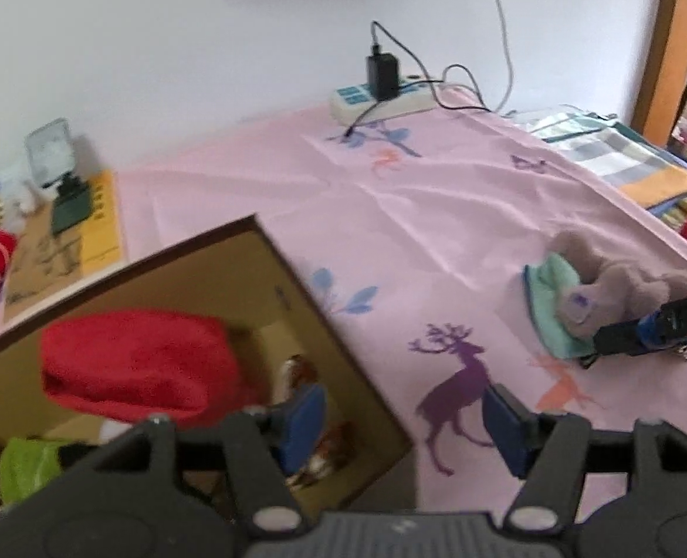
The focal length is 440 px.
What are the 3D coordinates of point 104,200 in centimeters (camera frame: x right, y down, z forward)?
(-33.5, -10.7, 53.5)

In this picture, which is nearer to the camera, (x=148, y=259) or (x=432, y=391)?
(x=148, y=259)

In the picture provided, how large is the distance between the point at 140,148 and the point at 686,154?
6.301 ft

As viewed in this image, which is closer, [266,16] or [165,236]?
[165,236]

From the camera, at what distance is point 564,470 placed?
0.216 feet

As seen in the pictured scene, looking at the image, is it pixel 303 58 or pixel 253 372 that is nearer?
pixel 253 372

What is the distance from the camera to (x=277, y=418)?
0.346 feet

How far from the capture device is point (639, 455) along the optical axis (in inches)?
2.52

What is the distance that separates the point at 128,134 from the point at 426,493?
0.62m

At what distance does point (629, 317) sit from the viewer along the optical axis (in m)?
0.27

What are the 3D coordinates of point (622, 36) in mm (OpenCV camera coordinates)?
(759, -704, 911)

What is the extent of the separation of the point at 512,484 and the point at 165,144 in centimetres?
64.3

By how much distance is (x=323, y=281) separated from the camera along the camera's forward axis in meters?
0.40

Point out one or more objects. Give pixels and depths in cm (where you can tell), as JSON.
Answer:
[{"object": "grey plush toy", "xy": [617, 286], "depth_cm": 27.8}, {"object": "cardboard box", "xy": [340, 385]}, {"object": "mint cloth", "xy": [550, 301]}]

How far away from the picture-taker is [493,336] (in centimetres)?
33.6

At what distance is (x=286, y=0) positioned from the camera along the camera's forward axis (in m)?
0.56

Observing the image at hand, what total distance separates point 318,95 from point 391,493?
65.4 cm

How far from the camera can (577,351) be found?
0.976 ft
